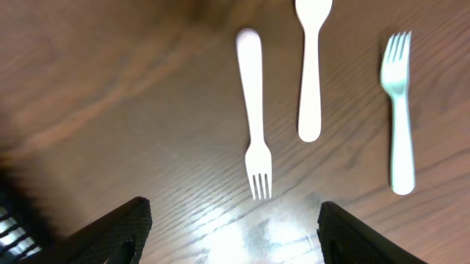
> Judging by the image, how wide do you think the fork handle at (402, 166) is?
0.022 metres.
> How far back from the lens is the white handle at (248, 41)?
0.219 metres.
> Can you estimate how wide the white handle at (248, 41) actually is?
0.018 metres.
